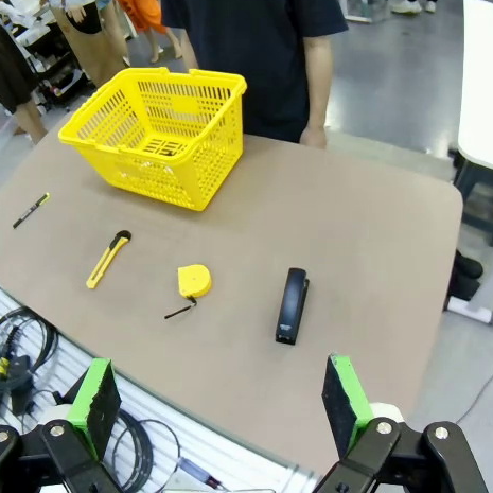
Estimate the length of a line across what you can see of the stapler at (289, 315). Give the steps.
Physical span ≈ 11.8 cm
Endpoints: (284, 342), (300, 269)
Span in the image = √((300 - 284)² + (342 - 269)²) = 75 px
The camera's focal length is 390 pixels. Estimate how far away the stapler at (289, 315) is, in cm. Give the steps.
Depth = focal length · physical span / span in the image = 390 · 11.8 / 75 = 61.4 cm
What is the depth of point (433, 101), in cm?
212.2
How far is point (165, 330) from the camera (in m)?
0.663
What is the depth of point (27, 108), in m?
2.259
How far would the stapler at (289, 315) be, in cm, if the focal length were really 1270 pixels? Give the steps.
Depth = focal length · physical span / span in the image = 1270 · 11.8 / 75 = 199.8 cm
